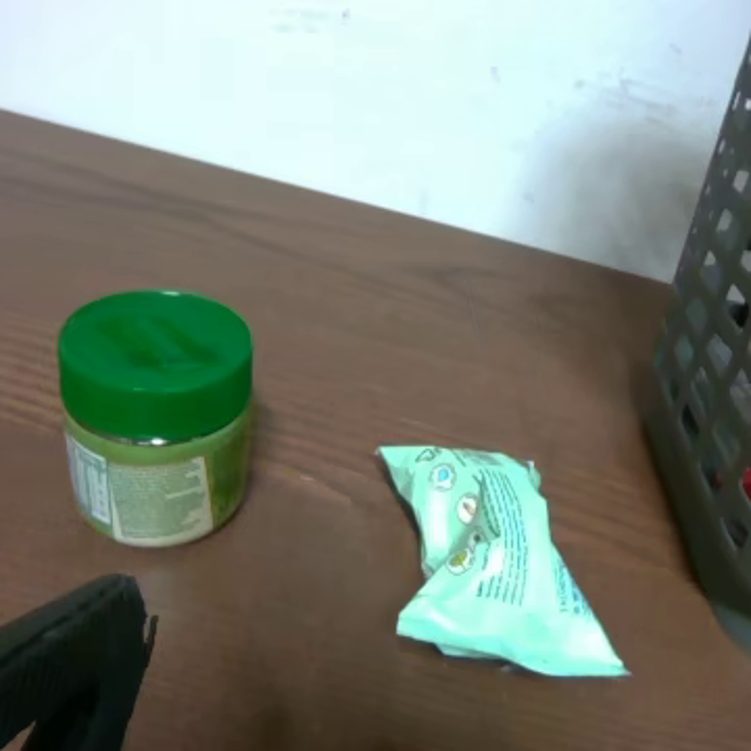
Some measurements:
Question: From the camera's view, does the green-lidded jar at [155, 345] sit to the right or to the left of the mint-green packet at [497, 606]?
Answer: left

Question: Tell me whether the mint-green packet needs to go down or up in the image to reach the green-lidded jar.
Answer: up

